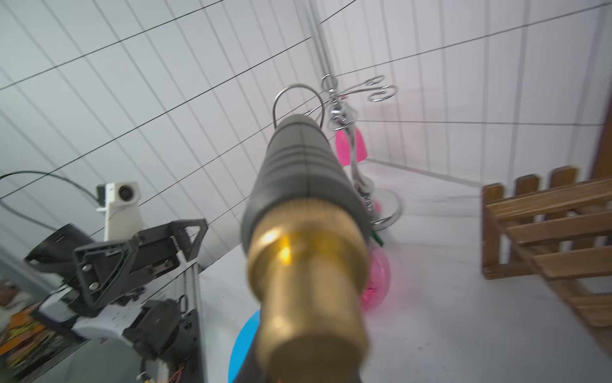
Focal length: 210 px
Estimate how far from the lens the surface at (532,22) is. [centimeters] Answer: Approximately 34.4cm.
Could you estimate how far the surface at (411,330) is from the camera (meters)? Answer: About 0.346m from the camera.
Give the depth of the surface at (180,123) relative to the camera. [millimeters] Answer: Maybe 614mm.
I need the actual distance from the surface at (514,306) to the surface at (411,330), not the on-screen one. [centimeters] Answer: roughly 15.0cm
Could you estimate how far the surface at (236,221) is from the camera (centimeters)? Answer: 77.8cm, roughly.
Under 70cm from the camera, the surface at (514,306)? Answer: Yep
